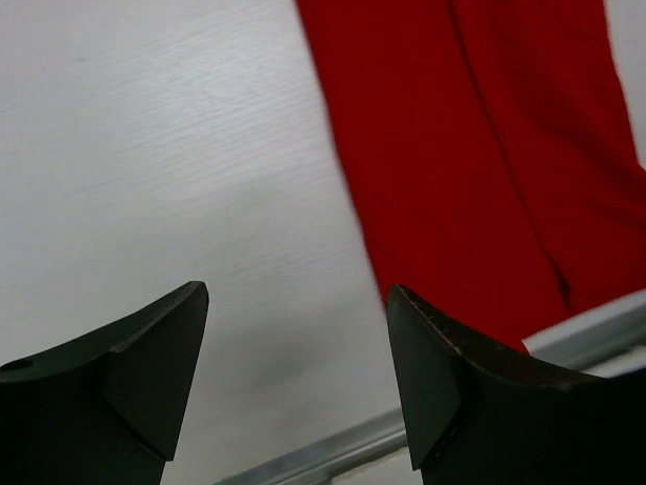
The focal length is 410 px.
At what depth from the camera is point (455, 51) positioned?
28.0cm

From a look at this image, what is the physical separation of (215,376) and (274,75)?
0.20 m

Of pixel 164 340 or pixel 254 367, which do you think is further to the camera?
pixel 254 367

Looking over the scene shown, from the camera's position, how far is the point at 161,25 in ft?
0.81

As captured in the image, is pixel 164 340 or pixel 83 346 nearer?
pixel 83 346

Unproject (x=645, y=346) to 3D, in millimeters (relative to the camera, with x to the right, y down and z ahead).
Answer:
(259, 84, 336)

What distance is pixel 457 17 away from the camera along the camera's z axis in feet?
0.90

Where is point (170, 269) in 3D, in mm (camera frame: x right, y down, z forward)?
(-99, 18, 264)

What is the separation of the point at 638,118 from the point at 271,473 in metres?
0.37

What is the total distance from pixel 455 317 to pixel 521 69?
0.583ft

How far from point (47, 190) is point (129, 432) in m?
0.22

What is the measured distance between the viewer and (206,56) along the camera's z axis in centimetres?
25.5

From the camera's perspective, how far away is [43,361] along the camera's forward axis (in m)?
0.08

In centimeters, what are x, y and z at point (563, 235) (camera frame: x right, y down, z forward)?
(17.7, -0.5, 30.8)

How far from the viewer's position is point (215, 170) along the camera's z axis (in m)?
0.26

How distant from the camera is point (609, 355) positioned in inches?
13.11

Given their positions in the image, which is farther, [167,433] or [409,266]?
[409,266]

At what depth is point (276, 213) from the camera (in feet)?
0.89

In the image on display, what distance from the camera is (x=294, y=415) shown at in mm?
289

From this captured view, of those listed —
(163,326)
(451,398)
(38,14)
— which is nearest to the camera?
(451,398)

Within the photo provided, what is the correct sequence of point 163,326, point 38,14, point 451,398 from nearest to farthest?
point 451,398
point 163,326
point 38,14

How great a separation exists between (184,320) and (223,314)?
0.15m

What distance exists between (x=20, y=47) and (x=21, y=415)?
0.876ft
